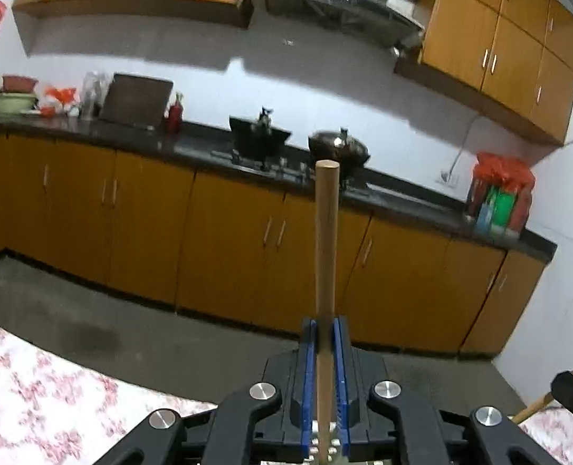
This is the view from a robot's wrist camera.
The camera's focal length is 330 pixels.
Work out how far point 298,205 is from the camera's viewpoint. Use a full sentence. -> The estimated depth of point 298,205 from the camera is 1306 millimetres.
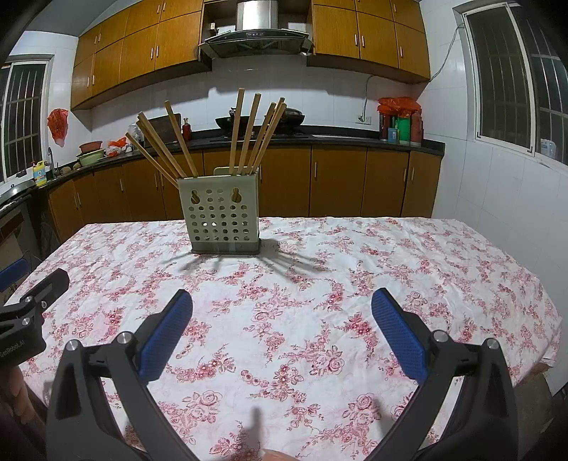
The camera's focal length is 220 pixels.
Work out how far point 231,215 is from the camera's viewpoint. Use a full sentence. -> The estimated depth of point 231,215 from the camera is 345 millimetres.
